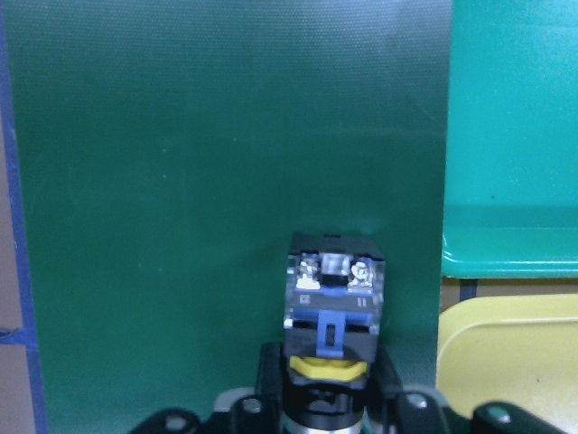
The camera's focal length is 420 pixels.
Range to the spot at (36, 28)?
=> It's about 0.138 metres away.
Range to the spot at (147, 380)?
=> It's about 0.159 metres away.
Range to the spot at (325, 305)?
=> It's about 0.135 metres away.
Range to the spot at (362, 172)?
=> It's about 0.152 metres away.
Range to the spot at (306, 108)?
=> It's about 0.148 metres away.
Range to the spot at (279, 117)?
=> It's about 0.148 metres away.
